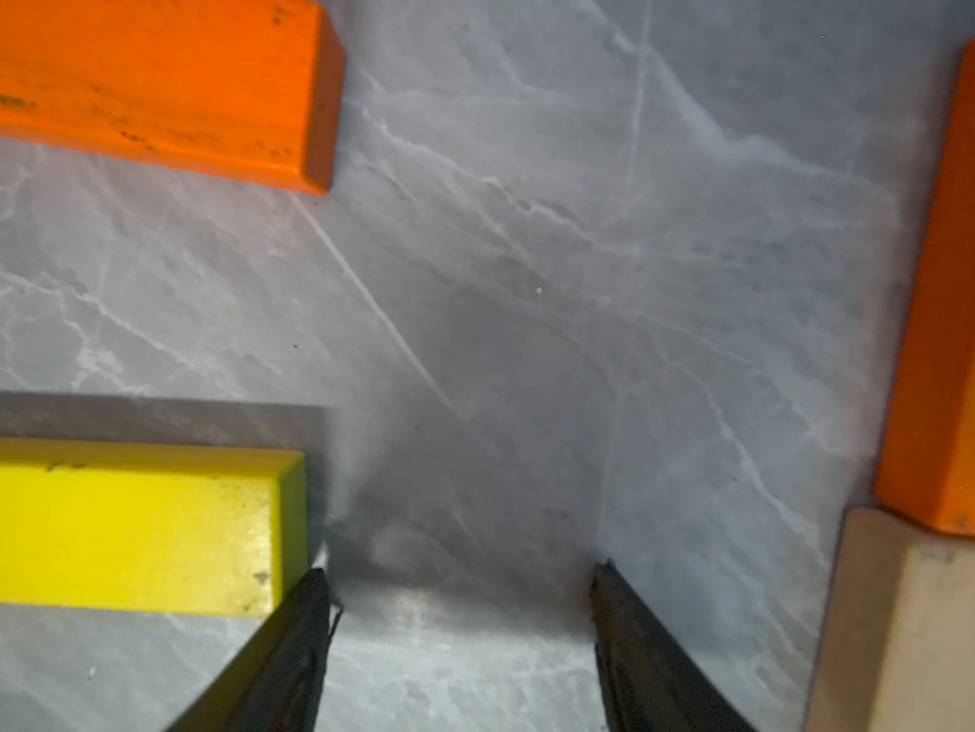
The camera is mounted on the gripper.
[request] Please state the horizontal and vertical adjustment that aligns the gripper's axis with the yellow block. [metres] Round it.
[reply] left: 0.08 m, up: 0.02 m
